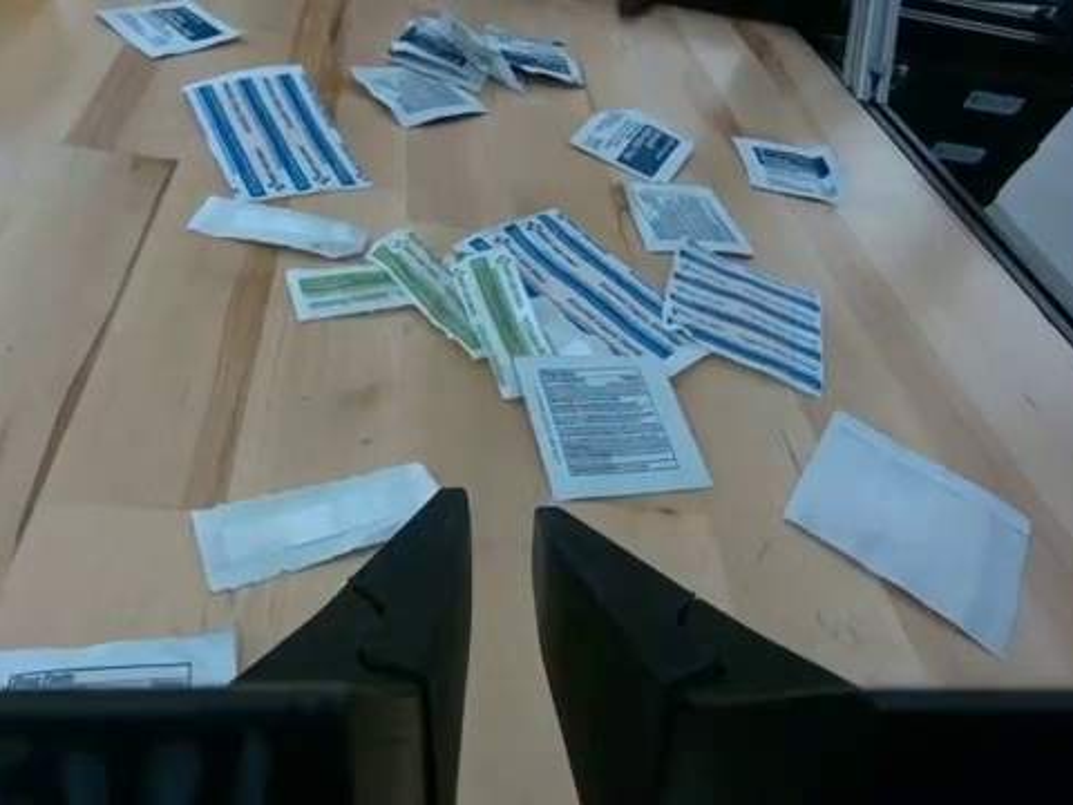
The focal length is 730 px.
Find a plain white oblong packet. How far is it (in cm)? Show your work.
Location: (226, 220)
Opposite edges: (197, 212), (364, 244)
Size in pixels = √((364 − 197)² + (244 − 212)²) = 170 px
Actual size ≈ 6.0 cm
Distance from the camera = focal length × actual size / size in pixels = 730 × 6.0 / 170 = 25.8 cm
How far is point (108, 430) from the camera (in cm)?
18.7
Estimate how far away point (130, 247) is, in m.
0.236
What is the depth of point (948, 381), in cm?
26.2
